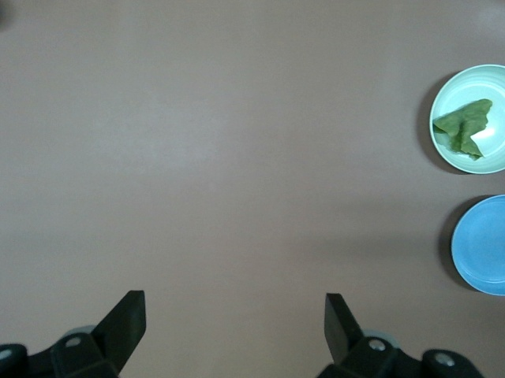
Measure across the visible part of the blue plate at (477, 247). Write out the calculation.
Actual span ≈ 17.2 cm
Edges: (478, 202), (478, 289)
Apparent span = 289 - 202 = 87 px
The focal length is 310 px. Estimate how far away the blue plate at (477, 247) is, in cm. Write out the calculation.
Distance from the camera = focal length × actual span / apparent span = 310 × 17.2 / 87 = 61.3 cm
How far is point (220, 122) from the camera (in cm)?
60.1
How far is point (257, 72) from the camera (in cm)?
59.0
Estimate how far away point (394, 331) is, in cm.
62.2
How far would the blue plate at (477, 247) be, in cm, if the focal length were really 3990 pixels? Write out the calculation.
Distance from the camera = focal length × actual span / apparent span = 3990 × 17.2 / 87 = 788.8 cm
